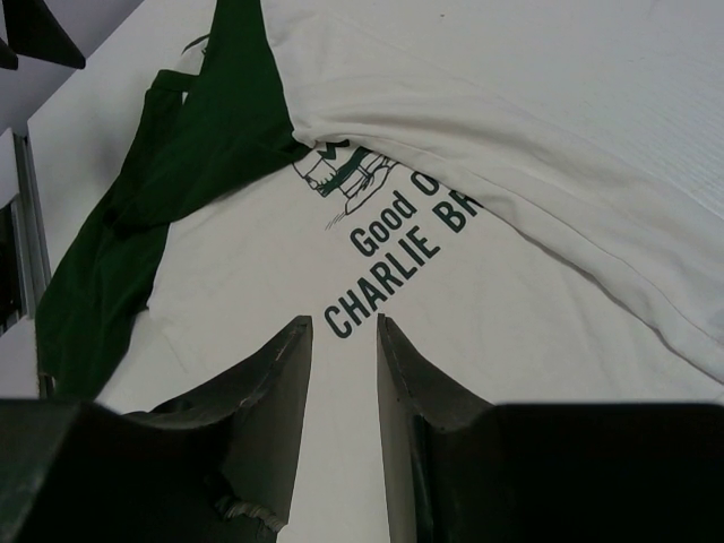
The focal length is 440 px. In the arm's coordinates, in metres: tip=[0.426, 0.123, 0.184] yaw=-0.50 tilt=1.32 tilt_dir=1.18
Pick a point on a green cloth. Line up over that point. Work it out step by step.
Green cloth: pixel (199, 147)
Going straight down, the gripper lands at: (456, 398)
Gap right in the picture ≈ -0.263 m
Gap up in the picture ≈ 0.288 m
Picture right, in the arm's axes = (cos(yaw), sin(yaw)) = (cos(-0.50), sin(-0.50)) = (0.878, -0.479)
Picture up, in the arm's axes = (-sin(yaw), cos(yaw)) = (0.479, 0.878)
Move = gap right * picture right + gap up * picture up = -0.263 * (0.878, -0.479) + 0.288 * (0.479, 0.878) = (-0.093, 0.379) m
Target = tip + move = (0.426, 0.123) + (-0.093, 0.379) = (0.333, 0.502) m
Distance to move = sqrt((-0.093)^2 + 0.379^2) = 0.390 m
Lined up already (within 0.02 m)? 0.390 >= 0.02, so no
